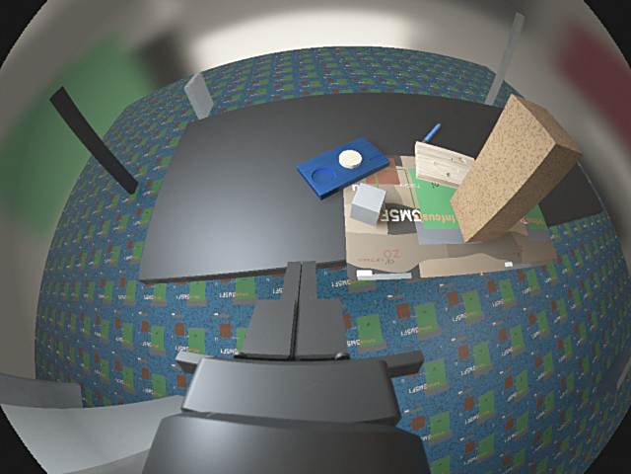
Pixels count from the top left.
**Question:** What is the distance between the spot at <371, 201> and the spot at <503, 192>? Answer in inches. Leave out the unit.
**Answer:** 8.3

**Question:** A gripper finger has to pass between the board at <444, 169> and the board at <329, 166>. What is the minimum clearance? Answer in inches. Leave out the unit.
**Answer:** 2.4

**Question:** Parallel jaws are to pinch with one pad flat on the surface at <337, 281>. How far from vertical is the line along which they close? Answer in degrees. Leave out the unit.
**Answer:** 0

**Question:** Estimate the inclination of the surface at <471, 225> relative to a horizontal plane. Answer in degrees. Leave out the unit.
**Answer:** 90

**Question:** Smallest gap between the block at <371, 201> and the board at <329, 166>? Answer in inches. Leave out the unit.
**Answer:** 1.3

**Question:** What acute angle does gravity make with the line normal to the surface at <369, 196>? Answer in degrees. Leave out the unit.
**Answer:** 0

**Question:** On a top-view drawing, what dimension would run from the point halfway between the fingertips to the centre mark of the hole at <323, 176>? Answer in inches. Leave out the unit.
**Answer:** 9.6

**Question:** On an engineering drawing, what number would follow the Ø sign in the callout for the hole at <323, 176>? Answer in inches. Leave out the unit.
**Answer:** 1.8

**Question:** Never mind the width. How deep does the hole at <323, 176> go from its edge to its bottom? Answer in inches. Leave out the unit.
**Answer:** 0.3

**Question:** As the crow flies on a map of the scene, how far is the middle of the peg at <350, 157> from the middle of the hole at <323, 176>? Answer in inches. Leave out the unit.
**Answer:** 2.7

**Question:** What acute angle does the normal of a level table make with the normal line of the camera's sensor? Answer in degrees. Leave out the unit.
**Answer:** 27

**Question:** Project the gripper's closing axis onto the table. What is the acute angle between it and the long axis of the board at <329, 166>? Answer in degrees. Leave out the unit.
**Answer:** 29

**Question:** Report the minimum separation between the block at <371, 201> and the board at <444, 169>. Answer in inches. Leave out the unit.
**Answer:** 4.5

